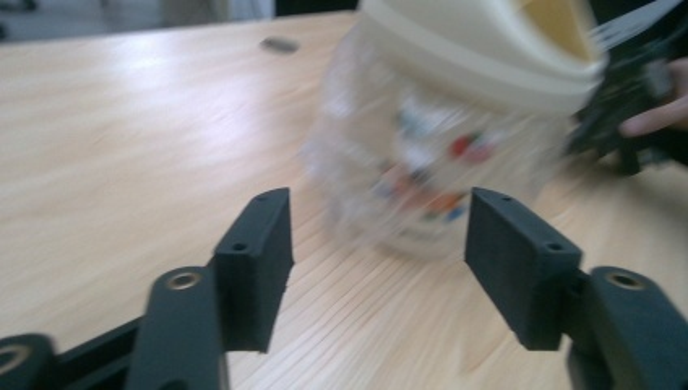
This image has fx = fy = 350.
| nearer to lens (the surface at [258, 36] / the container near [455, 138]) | The container near [455, 138]. |
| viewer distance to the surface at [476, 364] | 20 centimetres. |
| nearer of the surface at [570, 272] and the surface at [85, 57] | The surface at [570, 272]. |
